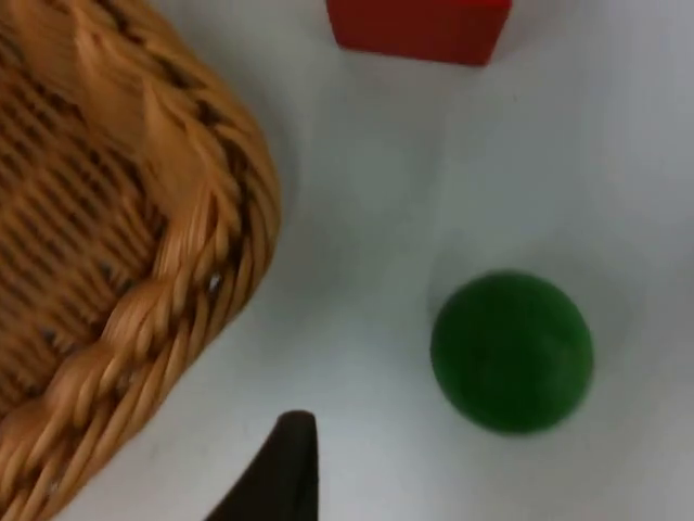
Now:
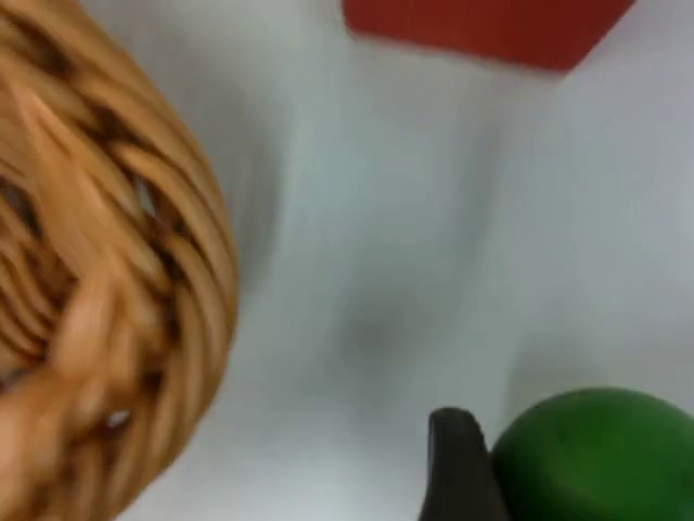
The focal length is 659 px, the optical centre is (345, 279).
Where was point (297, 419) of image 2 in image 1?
[313, 308]
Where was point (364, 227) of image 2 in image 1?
[353, 178]
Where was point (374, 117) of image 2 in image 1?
[357, 103]
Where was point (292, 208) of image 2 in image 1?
[304, 167]
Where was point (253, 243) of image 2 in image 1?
[279, 192]
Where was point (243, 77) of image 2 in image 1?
[268, 80]
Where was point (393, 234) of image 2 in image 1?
[372, 182]
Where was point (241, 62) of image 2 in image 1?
[266, 70]
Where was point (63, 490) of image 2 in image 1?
[186, 316]
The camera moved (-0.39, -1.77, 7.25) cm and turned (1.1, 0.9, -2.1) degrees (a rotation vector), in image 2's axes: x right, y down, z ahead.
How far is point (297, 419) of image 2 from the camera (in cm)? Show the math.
In image 1: (313, 308)
Lens distortion: small
Without the rotation = (313, 308) rotated by (-1.1, -0.9, 2.1) degrees = (301, 319)
Shift in y = 319 - 419 = -100 px
Pixels from centre = 319 - 279 = 40 px
Depth = (focal length × move down - pixels from centre × move ahead) / shift = (659 × (-1.77) - 40 × 7.25) / (-100) = (-1166.43 - 290) / (-100) = -1456.43 / (-100) = 14.6 cm
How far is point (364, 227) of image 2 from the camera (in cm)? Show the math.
In image 1: (353, 178)
Lens distortion: small
Without the rotation = (353, 178) rotated by (-1.1, -0.9, 2.1) degrees = (346, 191)
Shift in y = 191 - 227 = -36 px
Pixels from centre = 191 - 279 = -88 px
Depth = (focal length × move down - pixels from centre × move ahead) / shift = (659 × (-1.77) - (-88) × 7.25) / (-36) = (-1166.43 - (-638)) / (-36) = -528.43 / (-36) = 14.7 cm
